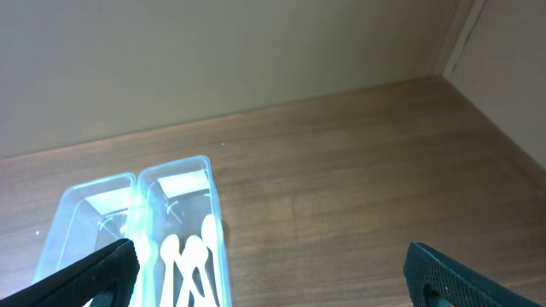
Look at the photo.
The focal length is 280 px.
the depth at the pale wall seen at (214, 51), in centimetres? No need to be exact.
60cm

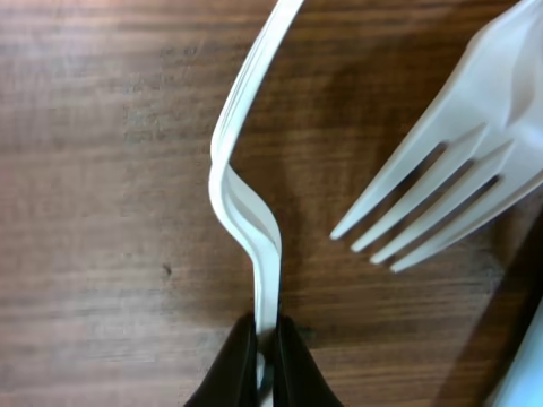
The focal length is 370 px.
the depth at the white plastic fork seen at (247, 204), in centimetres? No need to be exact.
9cm

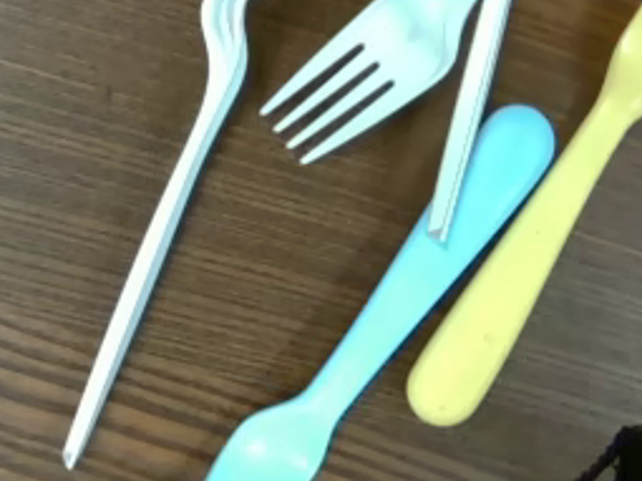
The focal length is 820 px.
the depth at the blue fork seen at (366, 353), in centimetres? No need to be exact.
23cm

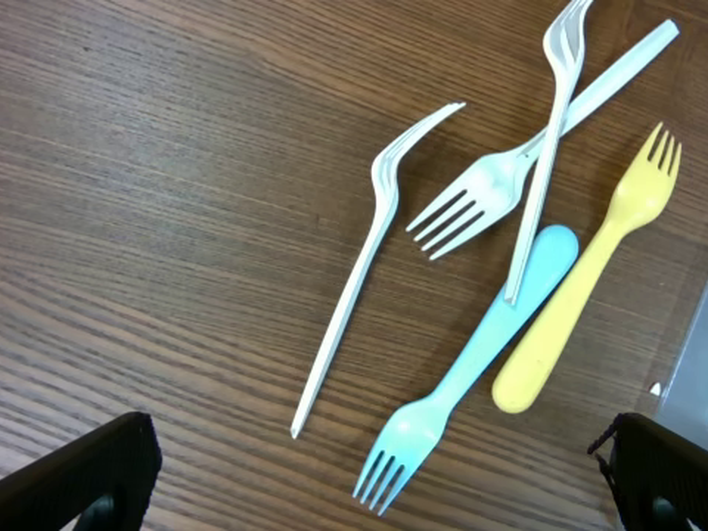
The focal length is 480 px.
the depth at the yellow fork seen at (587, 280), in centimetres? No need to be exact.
22cm

